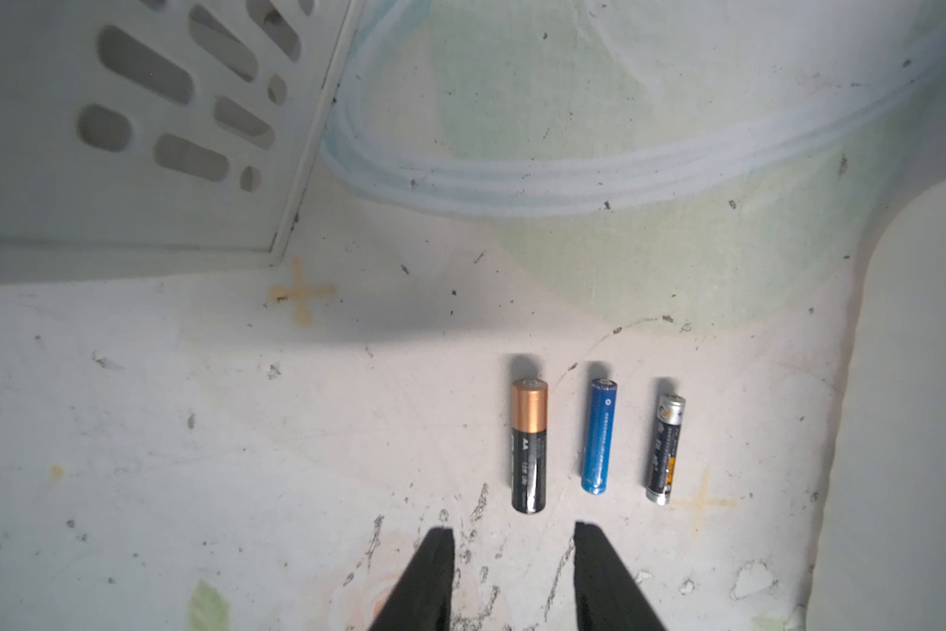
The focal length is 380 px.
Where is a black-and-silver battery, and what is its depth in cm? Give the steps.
Position in the image: (669, 403)
Edge pixels: (655, 502), (672, 394)
Size in the image = √((672 - 655)² + (502 - 394)²) = 109 px
True size ≈ 4.3 cm
Distance = focal length × true size / size in the image = 380 × 4.3 / 109 = 15.0 cm
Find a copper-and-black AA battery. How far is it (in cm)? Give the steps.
Position in the image: (531, 389)
Edge pixels: (529, 378), (529, 513)
Size in the image = 513 - 378 = 135 px
True size ≈ 5.0 cm
Distance = focal length × true size / size in the image = 380 × 5.0 / 135 = 14.1 cm
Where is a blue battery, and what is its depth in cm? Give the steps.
Position in the image: (602, 387)
Edge pixels: (593, 493), (604, 378)
Size in the image = √((604 - 593)² + (493 - 378)²) = 116 px
True size ≈ 4.5 cm
Distance = focal length × true size / size in the image = 380 × 4.5 / 116 = 14.7 cm
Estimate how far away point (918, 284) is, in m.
0.133
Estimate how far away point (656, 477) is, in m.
0.156
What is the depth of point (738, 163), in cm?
14.6
